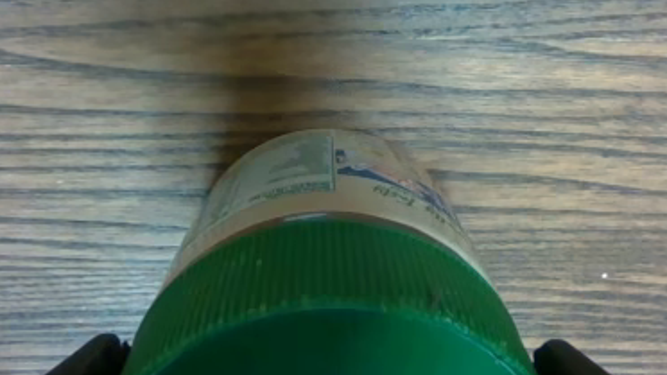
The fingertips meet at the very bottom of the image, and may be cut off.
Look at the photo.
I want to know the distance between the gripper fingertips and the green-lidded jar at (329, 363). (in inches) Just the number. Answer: 0.8
